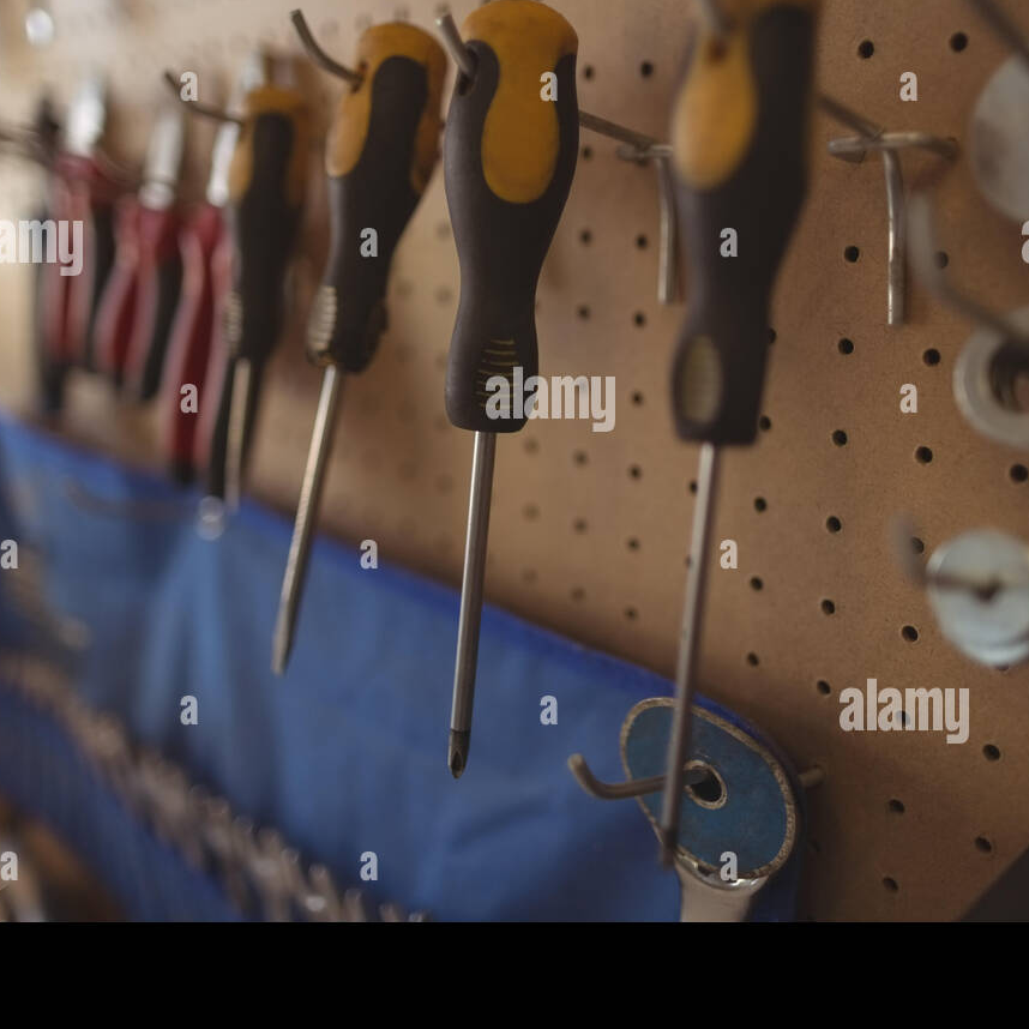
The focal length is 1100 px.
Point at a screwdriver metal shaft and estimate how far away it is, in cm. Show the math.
Location: (686, 650)
Opposite edges: (665, 866), (711, 444)
Span in pixels = √((711 - 665)² + (866 - 444)²) = 424 px
Physical span ≈ 9.5 cm
Distance from the camera = focal length · physical span / span in pixels = 1100 · 9.5 / 424 = 24.6 cm
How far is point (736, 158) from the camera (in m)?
0.22
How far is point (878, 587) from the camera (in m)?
0.31
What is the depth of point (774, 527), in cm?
33.6
